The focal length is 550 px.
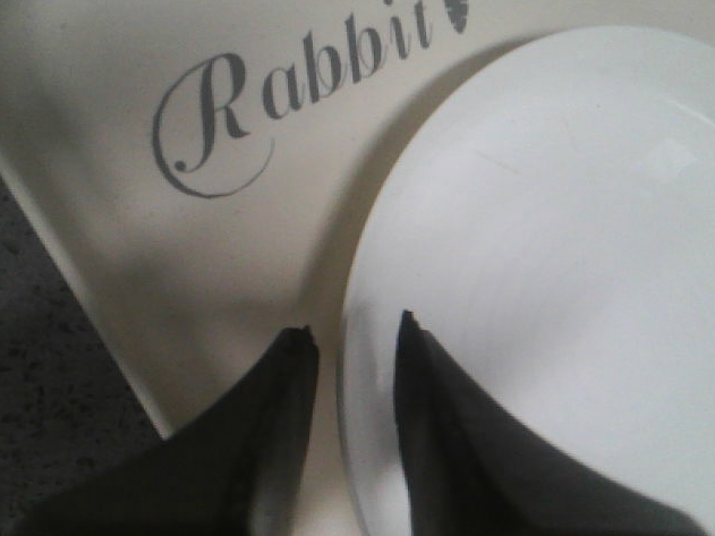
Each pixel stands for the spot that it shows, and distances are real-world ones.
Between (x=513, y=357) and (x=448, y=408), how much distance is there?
0.07 meters

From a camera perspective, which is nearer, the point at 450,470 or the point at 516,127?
the point at 450,470

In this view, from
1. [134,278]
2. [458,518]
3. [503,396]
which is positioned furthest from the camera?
[503,396]

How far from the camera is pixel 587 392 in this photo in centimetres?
16.7

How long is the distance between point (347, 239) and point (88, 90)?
0.07m

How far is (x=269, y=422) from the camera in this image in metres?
0.08

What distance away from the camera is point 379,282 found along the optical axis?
144mm

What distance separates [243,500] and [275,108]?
0.336 feet

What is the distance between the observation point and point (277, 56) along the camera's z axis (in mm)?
144

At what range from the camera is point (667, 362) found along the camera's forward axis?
0.579 ft

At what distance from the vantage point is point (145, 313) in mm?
132

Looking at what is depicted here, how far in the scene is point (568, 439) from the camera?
0.16 metres

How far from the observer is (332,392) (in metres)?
0.14

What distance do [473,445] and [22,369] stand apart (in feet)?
0.33

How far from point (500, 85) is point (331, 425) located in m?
0.10

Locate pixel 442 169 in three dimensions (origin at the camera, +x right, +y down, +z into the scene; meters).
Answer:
(0.023, -0.026, 0.146)

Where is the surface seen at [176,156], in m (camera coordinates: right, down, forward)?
(-0.045, -0.027, 0.136)

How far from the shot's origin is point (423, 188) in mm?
144

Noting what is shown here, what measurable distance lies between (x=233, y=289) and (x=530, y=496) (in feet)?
0.30

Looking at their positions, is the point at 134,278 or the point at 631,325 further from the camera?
the point at 631,325

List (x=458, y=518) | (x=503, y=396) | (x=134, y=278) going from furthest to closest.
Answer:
(x=503, y=396), (x=134, y=278), (x=458, y=518)

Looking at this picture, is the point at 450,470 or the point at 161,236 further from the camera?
the point at 161,236

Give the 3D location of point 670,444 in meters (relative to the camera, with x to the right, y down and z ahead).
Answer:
(0.096, 0.054, 0.175)
